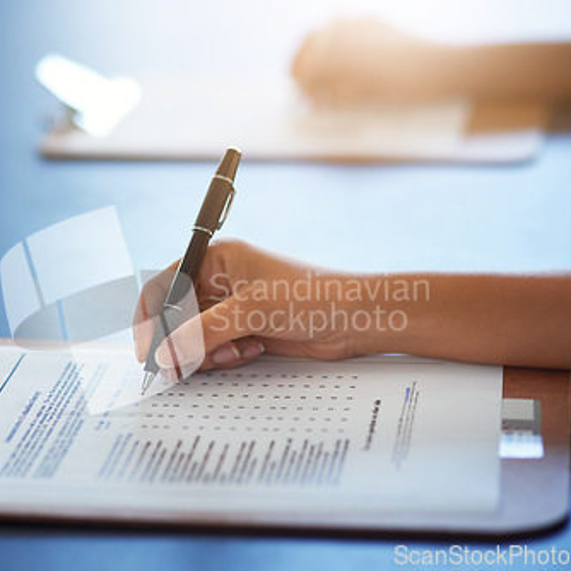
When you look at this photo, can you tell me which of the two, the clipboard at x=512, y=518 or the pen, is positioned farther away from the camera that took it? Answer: The pen
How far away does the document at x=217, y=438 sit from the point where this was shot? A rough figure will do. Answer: 713 millimetres
